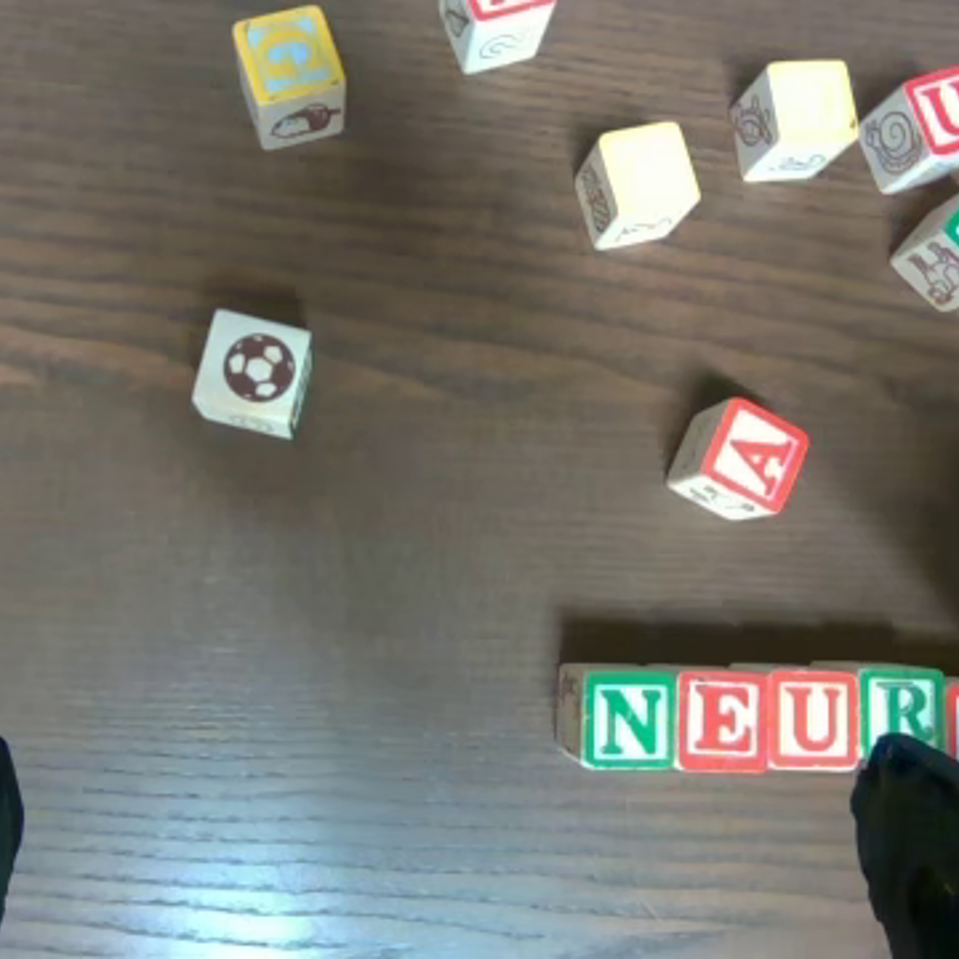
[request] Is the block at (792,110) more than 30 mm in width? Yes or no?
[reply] yes
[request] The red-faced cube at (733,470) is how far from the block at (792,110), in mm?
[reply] I get 130 mm.
